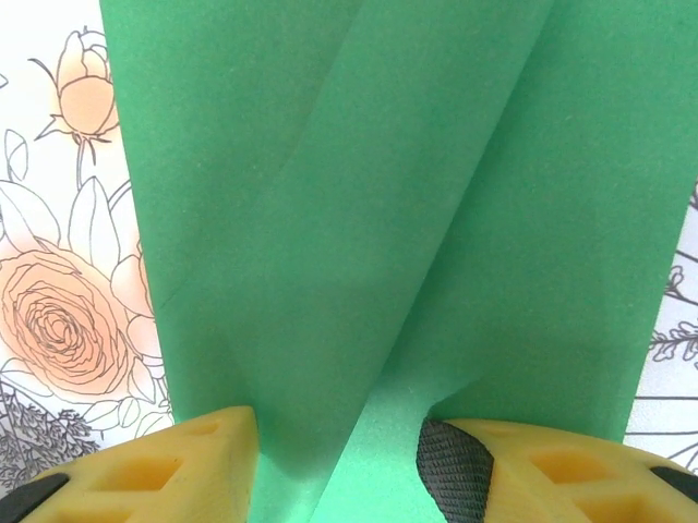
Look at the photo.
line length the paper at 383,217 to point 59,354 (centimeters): 7.7
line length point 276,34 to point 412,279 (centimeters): 4.4
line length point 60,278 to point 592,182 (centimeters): 9.7
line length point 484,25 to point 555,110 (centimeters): 1.5
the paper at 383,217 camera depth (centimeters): 6.9
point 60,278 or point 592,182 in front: point 592,182
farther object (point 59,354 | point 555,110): point 59,354
